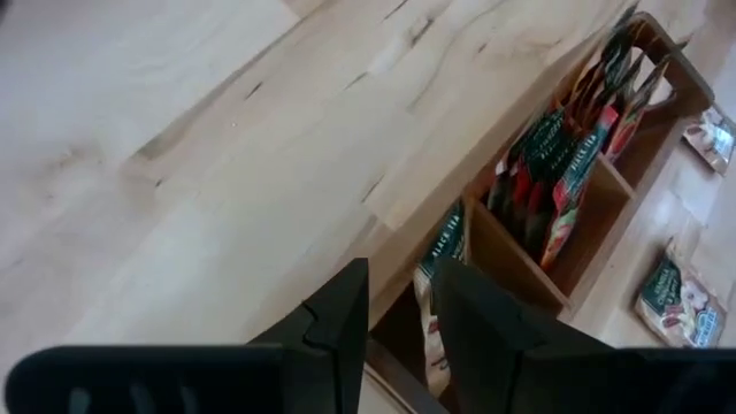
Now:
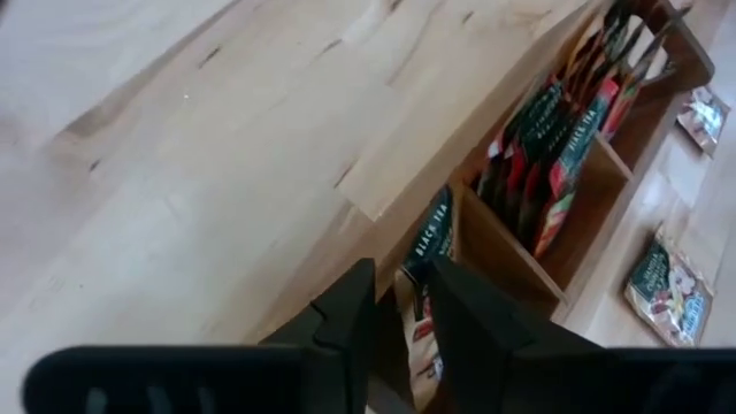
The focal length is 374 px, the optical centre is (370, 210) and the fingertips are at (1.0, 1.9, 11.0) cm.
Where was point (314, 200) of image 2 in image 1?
[343, 213]
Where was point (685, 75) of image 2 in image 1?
[689, 101]
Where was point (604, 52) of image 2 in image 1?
[604, 81]
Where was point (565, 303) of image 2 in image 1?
[568, 308]
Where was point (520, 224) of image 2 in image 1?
[527, 235]
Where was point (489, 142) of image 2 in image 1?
[496, 161]
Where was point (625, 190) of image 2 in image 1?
[626, 207]
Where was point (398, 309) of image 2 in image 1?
[417, 305]
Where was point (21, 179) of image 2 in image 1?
[101, 196]
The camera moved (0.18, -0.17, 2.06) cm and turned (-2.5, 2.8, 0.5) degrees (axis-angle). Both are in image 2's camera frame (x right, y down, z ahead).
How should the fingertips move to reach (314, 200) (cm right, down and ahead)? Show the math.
Same point in image 1: (343, 213)
Lens distortion: small
Without the rotation = (343, 213) rotated by (2.5, -2.8, -0.5) degrees = (324, 197)
Disparity in x = 324 - 314 = 10 px
Pixels from centre = 324 - 370 = -46 px
Depth = (focal length · move right - pixels from centre · move ahead) / disparity = (374 · 0.18 - (-46) · 2.06) / 10 = (67.32 - (-94.76)) / 10 = 162.08 / 10 = 16.2 cm
Right of the camera = (x - centre x) · depth / focal length = (314 - 370) · 16.2 / 374 = -2.4 cm
Down from the camera = (y - centre y) · depth / focal length = (200 - 210) · 16.2 / 374 = -0.4 cm
Offset = (right, down, depth) - fingertips = (-2.4, -0.4, 16.2) - (1.0, 1.9, 11.0) = (-3.4, -2.3, 5.2) cm
Between the fingers? no
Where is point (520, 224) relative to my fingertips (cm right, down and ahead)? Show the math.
Same point in image 1: (527, 235)
Lens distortion: small
Without the rotation = (527, 235) rotated by (2.5, -2.8, -0.5) degrees = (506, 217)
Disparity in x = 506 - 520 = -14 px
Pixels from centre = 506 - 370 = 136 px
Depth = (focal length · move right - pixels from centre · move ahead) / disparity = (374 · 0.18 - 136 · 2.06) / (-14) = (67.32 - 280.16) / (-14) = -212.84 / (-14) = 15.2 cm
Right of the camera = (x - centre x) · depth / focal length = (520 - 370) · 15.2 / 374 = 6.1 cm
Down from the camera = (y - centre y) · depth / focal length = (224 - 210) · 15.2 / 374 = 0.6 cm
Offset = (right, down, depth) - fingertips = (6.1, 0.6, 15.2) - (1.0, 1.9, 11.0) = (5.1, -1.3, 4.2) cm
Between the fingers? no
